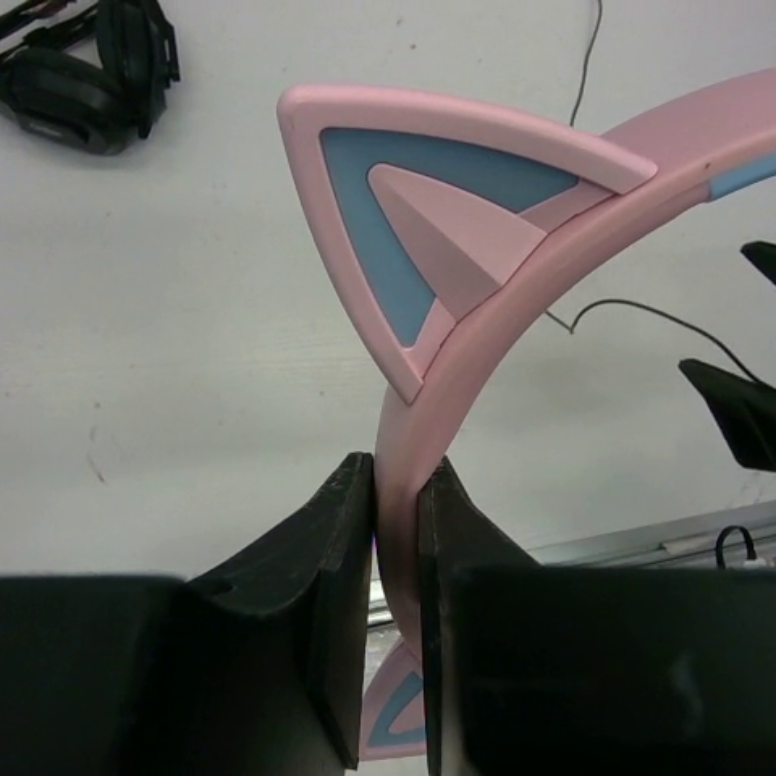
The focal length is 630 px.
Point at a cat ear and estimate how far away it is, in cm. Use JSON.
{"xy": [429, 193], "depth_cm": 10.0}
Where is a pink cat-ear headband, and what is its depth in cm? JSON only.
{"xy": [458, 214], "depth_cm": 10.0}
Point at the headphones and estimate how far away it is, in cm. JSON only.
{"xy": [84, 105], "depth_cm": 44.7}
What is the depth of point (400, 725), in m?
0.169
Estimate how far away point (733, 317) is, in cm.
69.3
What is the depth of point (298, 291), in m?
0.544
